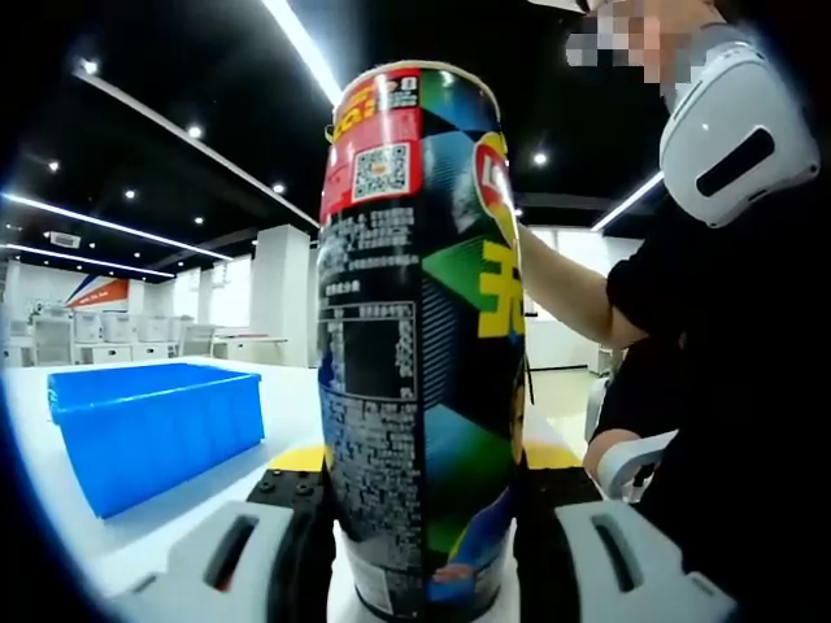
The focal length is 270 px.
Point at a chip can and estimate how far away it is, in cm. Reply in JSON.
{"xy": [418, 338], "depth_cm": 5.6}
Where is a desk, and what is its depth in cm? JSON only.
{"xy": [292, 403], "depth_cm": 39.2}
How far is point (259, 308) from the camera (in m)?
3.764
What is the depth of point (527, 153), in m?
2.687
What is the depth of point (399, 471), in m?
0.056
